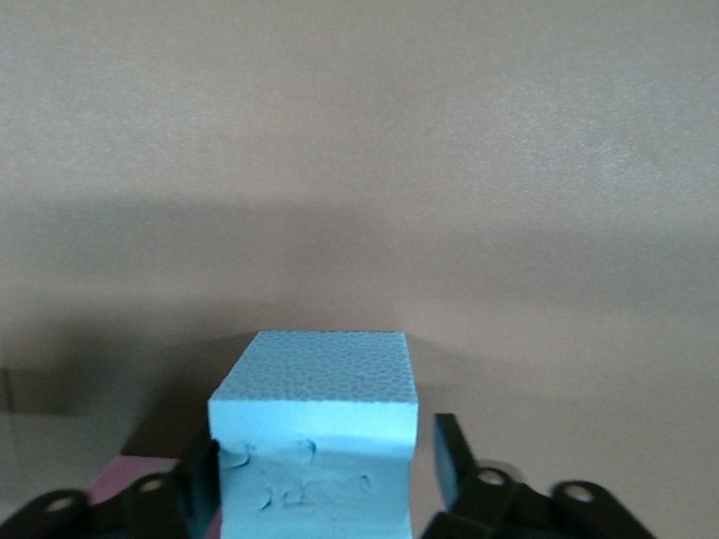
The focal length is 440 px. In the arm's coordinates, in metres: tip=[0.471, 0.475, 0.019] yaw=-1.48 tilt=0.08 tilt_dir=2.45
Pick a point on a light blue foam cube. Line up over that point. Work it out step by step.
Light blue foam cube: pixel (311, 427)
Where the gripper would land: (333, 429)
Offset right in the image ≈ 0.000 m
Offset up in the image ≈ 0.026 m
Image right, in the arm's axes = (cos(yaw), sin(yaw)) = (cos(-1.48), sin(-1.48)) = (0.091, -0.996)
Image up, in the arm's axes = (-sin(yaw), cos(yaw)) = (0.996, 0.091)
Move = offset right * image right + offset up * image up = 0.000 * (0.091, -0.996) + 0.026 * (0.996, 0.091) = (0.026, 0.002) m
Target = tip + move = (0.471, 0.475) + (0.026, 0.002) = (0.497, 0.477) m
Length of the move = sqrt(0.026^2 + 0.002^2) = 0.026 m
Lined up to begin with (within 0.02 m)? 0.026 >= 0.02, so no
